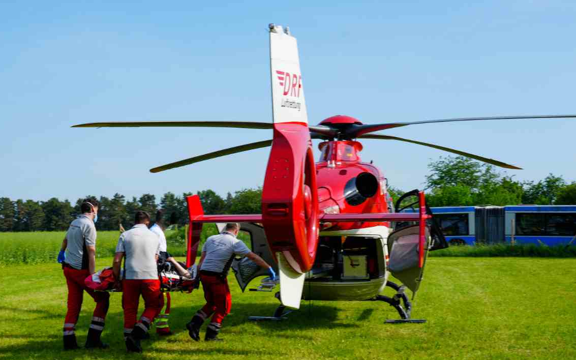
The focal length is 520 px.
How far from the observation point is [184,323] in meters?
8.20

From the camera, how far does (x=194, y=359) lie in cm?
598

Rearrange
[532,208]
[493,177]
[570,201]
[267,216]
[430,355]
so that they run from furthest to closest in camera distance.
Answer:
[493,177]
[570,201]
[532,208]
[430,355]
[267,216]

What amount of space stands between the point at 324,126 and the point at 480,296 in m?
5.58

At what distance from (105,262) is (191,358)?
17.5m

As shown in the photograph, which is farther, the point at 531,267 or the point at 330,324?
the point at 531,267

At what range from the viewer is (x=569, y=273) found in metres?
14.5

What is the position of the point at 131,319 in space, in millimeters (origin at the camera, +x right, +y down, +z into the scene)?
(-1868, 1664, 6216)

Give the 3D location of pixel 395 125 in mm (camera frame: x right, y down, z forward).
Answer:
(1511, -770, 7285)

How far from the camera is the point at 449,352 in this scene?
6280 mm

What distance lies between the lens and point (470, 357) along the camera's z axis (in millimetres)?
6056

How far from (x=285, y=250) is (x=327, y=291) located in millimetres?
2973

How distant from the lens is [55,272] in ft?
55.8

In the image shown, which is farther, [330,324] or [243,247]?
[330,324]

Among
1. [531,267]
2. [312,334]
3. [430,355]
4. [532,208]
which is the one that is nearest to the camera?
[430,355]

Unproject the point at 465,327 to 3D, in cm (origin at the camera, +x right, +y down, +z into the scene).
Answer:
(265, 220, 768)

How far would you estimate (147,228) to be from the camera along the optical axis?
6.37 m

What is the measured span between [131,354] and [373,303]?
535 centimetres

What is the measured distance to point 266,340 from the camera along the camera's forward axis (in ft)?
23.0

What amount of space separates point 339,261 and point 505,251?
16.1 metres

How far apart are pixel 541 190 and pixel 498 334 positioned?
47712 millimetres

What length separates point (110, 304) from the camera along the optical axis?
34.4 ft

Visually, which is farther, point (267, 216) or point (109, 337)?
point (109, 337)
